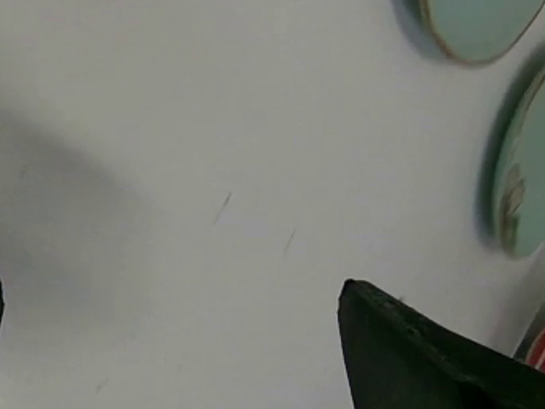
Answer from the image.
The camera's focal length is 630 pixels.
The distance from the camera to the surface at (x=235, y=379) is 35.8 cm.
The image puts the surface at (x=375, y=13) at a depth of 35.1 cm.
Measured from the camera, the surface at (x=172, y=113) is 26.4 cm away.
